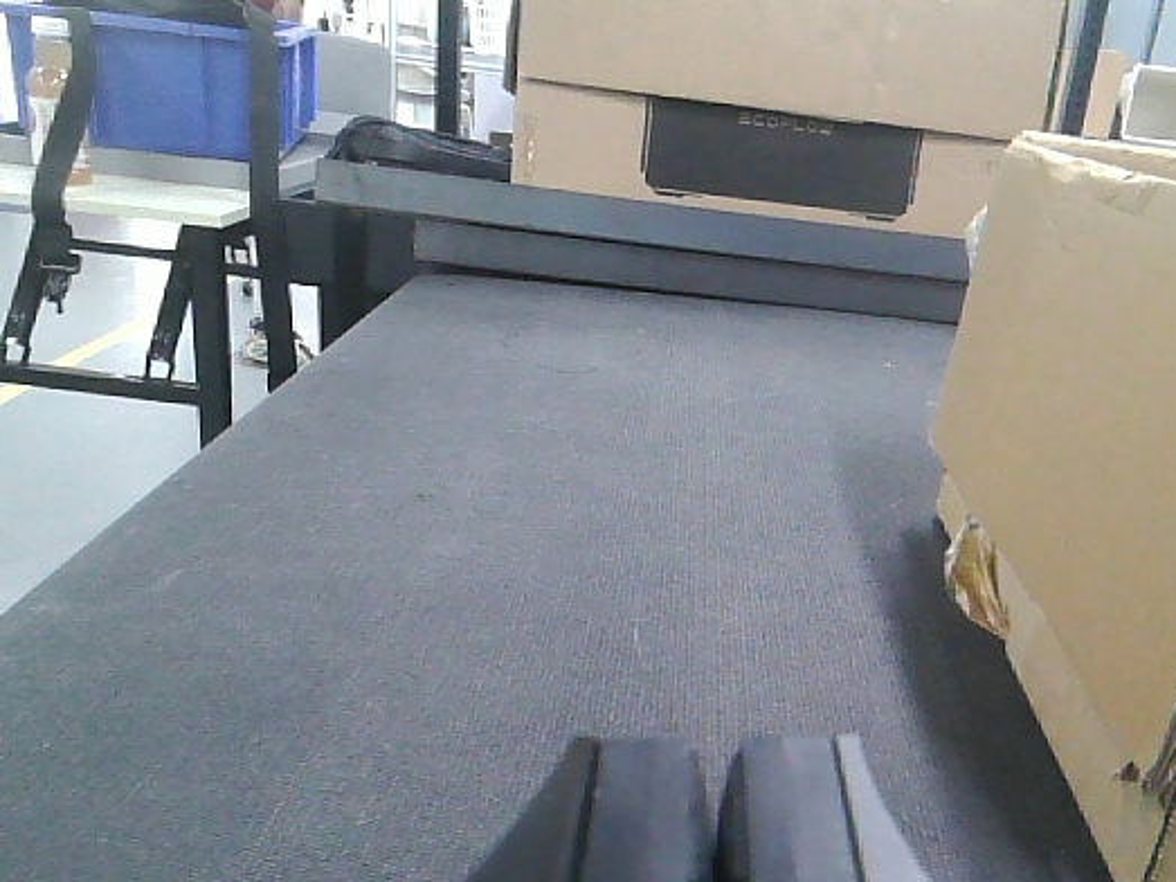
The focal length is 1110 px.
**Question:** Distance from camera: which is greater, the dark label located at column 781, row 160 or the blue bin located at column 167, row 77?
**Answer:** the blue bin

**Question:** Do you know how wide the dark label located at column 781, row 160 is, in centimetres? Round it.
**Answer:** 7 centimetres

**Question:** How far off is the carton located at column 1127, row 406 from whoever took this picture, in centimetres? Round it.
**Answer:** 35 centimetres

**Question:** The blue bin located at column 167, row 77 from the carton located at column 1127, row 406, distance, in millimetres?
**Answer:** 1308 millimetres

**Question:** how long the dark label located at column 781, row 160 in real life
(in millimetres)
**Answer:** 237 millimetres

